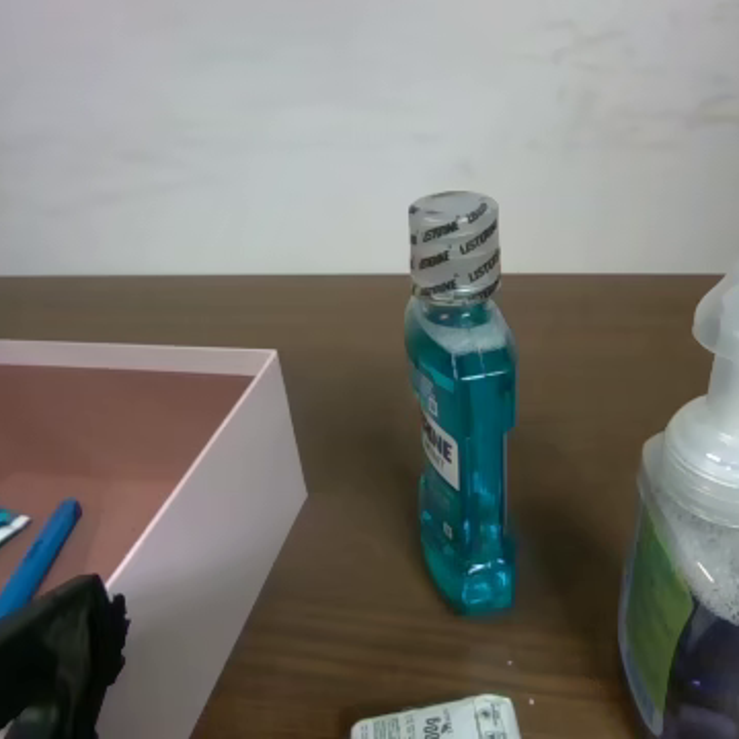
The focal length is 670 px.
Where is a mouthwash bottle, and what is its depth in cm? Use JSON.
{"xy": [458, 331], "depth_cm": 23.1}
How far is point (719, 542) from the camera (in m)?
0.180
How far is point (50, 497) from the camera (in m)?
0.376
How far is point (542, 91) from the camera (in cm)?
53.9
